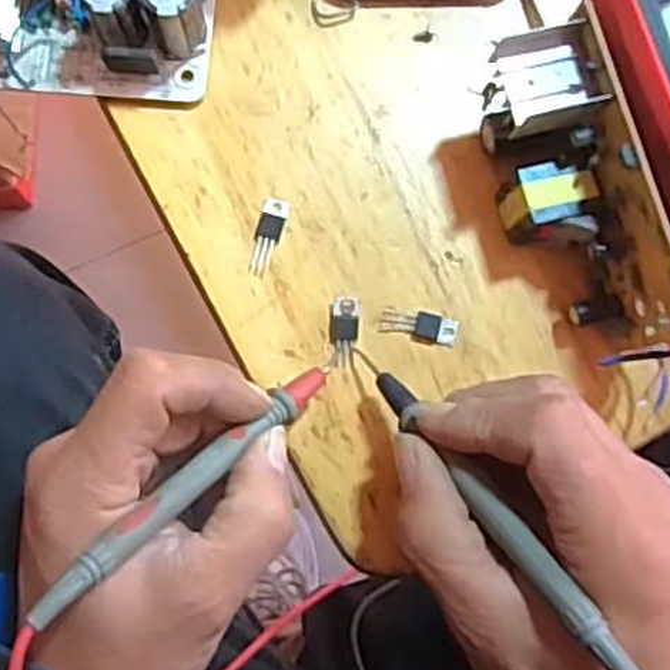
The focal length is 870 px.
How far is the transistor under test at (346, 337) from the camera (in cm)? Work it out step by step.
Endpoints: (346, 296), (340, 368)
Real size ~ 2.8 cm
Size in the image = sqrt((346 - 340)**2 + (368 - 296)**2) = 72 px
Depth = focal length * real size / size in the image = 870 * 2.8 / 72 = 33.8 cm
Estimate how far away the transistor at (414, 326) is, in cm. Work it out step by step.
Endpoints: (379, 320), (458, 333)
Real size ~ 3.1 cm
Size in the image = sqrt((458 - 379)**2 + (333 - 320)**2) = 80 px
Depth = focal length * real size / size in the image = 870 * 3.1 / 80 = 33.7 cm
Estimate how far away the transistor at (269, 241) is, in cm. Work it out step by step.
Endpoints: (278, 199), (257, 276)
Real size ~ 3.2 cm
Size in the image = sqrt((278 - 257)**2 + (276 - 199)**2) = 80 px
Depth = focal length * real size / size in the image = 870 * 3.2 / 80 = 34.8 cm
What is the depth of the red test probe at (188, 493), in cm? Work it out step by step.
Endpoints: (24, 625), (324, 369)
Real size ~ 13.1 cm
Size in the image = sqrt((324 - 24)**2 + (625 - 369)**2) = 394 px
Depth = focal length * real size / size in the image = 870 * 13.1 / 394 = 28.9 cm
